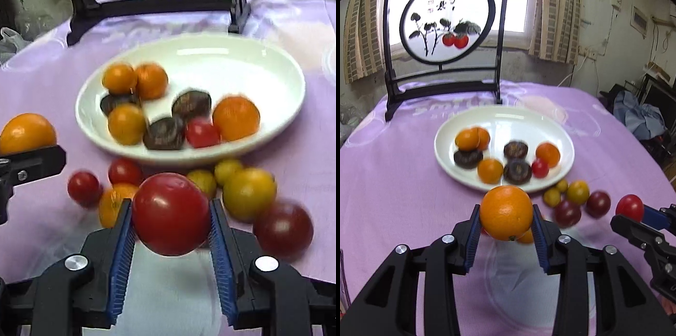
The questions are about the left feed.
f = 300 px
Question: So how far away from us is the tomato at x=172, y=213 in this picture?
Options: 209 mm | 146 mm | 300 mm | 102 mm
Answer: 102 mm

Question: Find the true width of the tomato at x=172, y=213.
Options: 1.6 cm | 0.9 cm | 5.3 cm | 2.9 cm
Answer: 2.9 cm

